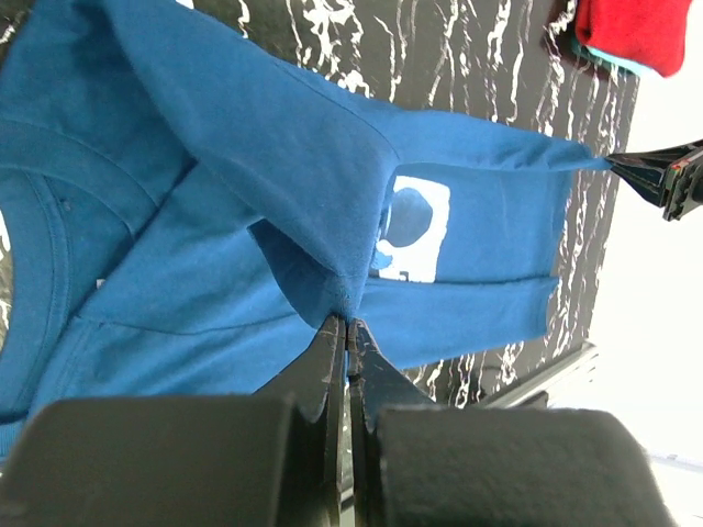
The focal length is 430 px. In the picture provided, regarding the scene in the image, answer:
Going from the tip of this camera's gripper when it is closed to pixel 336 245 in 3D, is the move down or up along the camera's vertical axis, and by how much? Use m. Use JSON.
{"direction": "up", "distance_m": 0.028}

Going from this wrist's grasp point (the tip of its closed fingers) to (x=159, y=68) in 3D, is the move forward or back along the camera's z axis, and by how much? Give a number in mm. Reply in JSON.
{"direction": "forward", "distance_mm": 62}

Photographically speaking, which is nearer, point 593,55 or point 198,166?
point 198,166

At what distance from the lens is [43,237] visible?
0.757ft

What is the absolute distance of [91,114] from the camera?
22.8cm

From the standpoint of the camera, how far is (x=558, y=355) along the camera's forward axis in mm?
730

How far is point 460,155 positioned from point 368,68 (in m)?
0.129

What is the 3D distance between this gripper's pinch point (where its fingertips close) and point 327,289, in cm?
1.4

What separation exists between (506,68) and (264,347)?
14.78 inches

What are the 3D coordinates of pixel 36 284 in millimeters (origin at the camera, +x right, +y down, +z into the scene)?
(-175, 10, 234)

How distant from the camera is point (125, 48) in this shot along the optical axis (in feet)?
0.692

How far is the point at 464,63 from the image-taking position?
15.99 inches

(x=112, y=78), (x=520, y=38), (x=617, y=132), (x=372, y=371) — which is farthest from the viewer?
(x=617, y=132)

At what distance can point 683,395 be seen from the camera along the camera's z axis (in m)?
0.752

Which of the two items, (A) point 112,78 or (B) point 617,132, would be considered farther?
(B) point 617,132

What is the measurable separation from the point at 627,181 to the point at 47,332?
1.974 feet

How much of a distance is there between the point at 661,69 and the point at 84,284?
2.415 feet

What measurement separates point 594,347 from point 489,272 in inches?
18.74

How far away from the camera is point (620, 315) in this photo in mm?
801

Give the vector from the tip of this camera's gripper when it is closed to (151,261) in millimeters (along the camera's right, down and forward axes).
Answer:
(-123, -23, 113)

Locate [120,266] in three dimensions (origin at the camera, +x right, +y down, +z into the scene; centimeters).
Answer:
(-13.8, -0.1, 25.2)

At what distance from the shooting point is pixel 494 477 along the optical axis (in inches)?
1.18

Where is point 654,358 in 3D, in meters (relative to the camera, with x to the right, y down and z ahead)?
(0.552, 0.167, 0.777)

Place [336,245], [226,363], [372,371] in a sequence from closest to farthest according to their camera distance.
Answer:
[372,371] < [336,245] < [226,363]

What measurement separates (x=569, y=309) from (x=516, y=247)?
0.788 feet

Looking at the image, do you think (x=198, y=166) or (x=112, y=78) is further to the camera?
(x=198, y=166)

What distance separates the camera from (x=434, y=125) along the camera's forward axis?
0.381 meters
